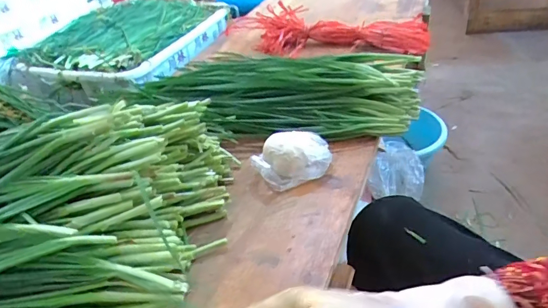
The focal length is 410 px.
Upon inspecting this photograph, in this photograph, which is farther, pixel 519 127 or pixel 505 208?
pixel 519 127

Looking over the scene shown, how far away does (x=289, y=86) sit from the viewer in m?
0.605

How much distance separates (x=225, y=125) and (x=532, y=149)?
1.076m

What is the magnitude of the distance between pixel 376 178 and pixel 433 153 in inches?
8.72

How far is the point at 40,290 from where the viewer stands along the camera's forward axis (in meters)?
0.362

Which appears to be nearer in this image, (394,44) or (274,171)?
(274,171)

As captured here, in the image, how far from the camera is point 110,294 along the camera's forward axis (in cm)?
36.8

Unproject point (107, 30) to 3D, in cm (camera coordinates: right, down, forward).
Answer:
(-54.8, -40.5, 136.5)

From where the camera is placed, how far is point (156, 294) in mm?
371

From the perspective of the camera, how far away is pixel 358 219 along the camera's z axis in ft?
1.628

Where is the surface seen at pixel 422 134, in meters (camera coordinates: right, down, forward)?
(0.402, -0.053, 1.126)

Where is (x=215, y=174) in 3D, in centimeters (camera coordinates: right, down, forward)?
(-7.2, 2.5, 50.8)

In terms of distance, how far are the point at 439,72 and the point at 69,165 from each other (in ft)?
4.476

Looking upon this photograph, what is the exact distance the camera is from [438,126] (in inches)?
46.73

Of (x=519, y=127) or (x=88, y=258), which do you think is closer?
(x=88, y=258)

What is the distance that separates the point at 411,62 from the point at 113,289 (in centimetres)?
48.5

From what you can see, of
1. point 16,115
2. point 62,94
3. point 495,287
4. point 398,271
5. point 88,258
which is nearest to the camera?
point 495,287

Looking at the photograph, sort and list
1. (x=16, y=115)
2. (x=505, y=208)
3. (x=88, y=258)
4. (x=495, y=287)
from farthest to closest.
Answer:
(x=505, y=208), (x=16, y=115), (x=88, y=258), (x=495, y=287)

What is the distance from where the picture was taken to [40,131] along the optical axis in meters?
0.396

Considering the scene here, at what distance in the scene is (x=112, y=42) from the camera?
1275 millimetres

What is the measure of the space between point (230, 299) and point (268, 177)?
158mm

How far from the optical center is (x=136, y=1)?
1.592 m

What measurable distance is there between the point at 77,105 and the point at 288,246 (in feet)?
3.271
